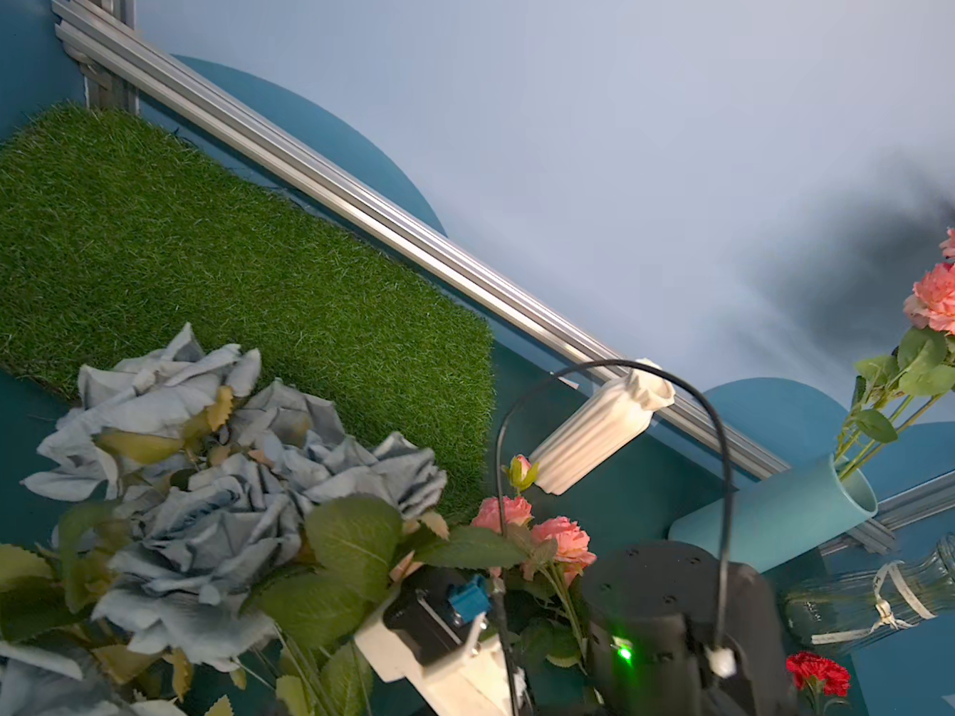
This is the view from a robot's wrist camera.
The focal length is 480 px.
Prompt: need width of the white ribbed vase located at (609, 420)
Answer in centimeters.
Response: I'd estimate 5.4 centimeters.

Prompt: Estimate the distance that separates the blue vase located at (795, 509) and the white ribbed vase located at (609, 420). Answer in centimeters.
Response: Straight line: 21.9 centimeters.

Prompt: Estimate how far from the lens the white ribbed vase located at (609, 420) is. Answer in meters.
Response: 0.458 meters from the camera.

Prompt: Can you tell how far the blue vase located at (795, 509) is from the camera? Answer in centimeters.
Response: It's about 49.3 centimeters away.

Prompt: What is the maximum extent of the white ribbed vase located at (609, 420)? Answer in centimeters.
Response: It's 17.2 centimeters long.

